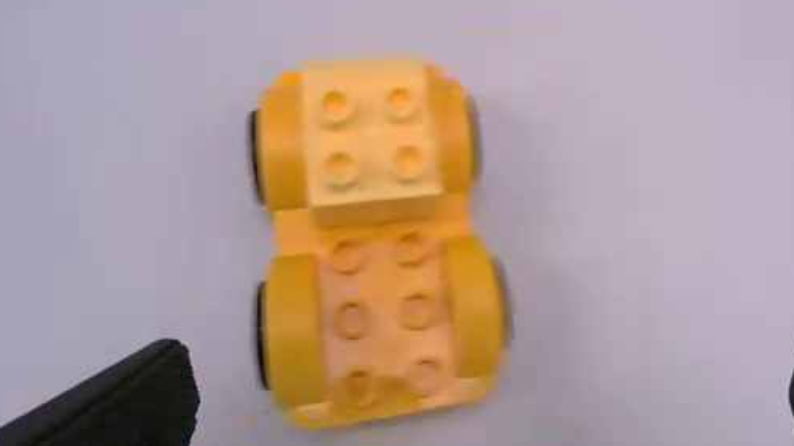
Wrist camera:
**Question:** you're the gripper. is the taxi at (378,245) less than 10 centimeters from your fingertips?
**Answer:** Yes

